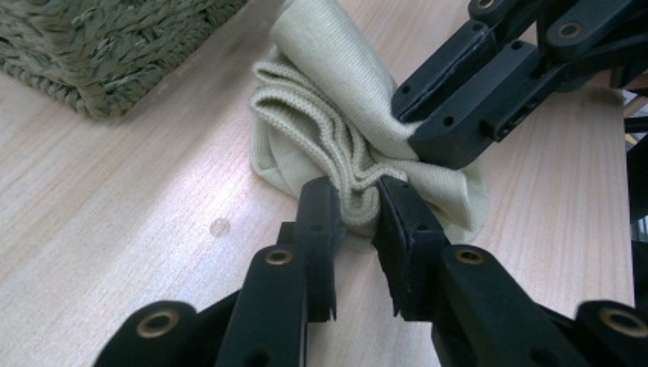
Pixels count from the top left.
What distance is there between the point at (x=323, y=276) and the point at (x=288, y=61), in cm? ~5.6 cm
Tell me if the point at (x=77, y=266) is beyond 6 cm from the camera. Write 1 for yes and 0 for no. 1
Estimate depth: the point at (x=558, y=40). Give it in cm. About 8.3 cm.
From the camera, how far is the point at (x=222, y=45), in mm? Estimated at 140 mm.
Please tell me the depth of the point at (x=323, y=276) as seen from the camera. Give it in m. The point at (x=323, y=276) sits about 0.069 m away.
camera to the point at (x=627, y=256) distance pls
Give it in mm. About 137 mm.
